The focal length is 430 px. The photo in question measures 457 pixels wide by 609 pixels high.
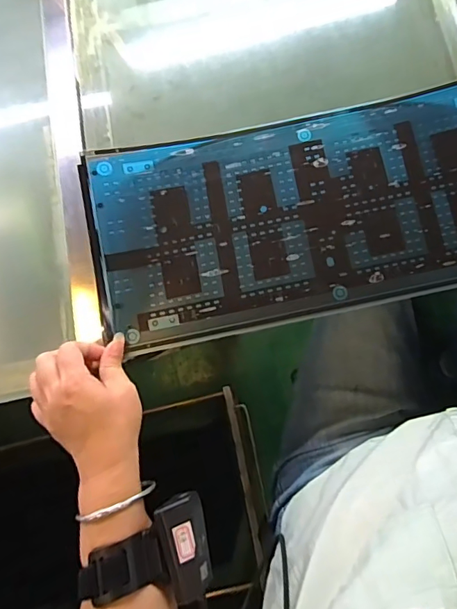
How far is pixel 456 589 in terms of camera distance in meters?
0.220

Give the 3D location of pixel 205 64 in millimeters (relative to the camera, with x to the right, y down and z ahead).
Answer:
(-27, -286, 473)

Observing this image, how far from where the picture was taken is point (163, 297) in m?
0.477

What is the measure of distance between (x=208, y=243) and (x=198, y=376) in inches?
34.36

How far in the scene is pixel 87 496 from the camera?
1.373ft

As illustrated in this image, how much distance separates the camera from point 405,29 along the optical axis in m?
0.430

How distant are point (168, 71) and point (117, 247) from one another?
0.219m

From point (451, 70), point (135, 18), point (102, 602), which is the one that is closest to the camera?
point (102, 602)

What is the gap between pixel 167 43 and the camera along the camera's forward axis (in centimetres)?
48.0

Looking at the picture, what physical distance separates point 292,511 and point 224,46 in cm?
52.8

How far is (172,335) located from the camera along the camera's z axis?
1.555ft

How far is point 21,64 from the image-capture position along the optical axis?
1.667ft

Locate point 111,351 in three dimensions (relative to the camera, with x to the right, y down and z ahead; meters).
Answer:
(-0.113, 0.040, 0.471)

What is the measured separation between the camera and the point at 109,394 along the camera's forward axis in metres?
0.436

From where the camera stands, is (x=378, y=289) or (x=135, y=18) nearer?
(x=378, y=289)

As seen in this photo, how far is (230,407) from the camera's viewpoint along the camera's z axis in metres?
0.998

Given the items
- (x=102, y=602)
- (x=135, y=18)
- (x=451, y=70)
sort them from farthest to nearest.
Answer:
(x=135, y=18) → (x=451, y=70) → (x=102, y=602)

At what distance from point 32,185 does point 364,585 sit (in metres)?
0.481

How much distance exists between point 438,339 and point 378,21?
0.805 m

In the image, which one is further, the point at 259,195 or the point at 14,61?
the point at 14,61

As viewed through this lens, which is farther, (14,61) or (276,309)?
(14,61)

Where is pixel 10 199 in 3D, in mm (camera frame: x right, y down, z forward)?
(-242, -125, 512)

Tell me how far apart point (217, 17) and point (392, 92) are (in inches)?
9.01
